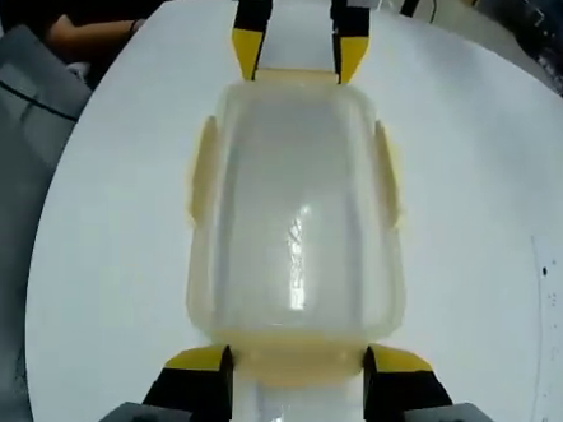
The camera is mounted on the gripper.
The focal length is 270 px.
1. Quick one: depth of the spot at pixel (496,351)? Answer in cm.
Approximately 17.5 centimetres.
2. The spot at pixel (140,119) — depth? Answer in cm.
Approximately 25.4 centimetres.
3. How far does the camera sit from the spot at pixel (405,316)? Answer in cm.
Approximately 18.9 centimetres.
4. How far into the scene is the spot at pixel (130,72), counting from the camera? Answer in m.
Approximately 0.288 metres.
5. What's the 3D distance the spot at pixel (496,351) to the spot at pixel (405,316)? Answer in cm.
Approximately 12.2 centimetres.
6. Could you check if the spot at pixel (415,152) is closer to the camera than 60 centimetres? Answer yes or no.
Yes.
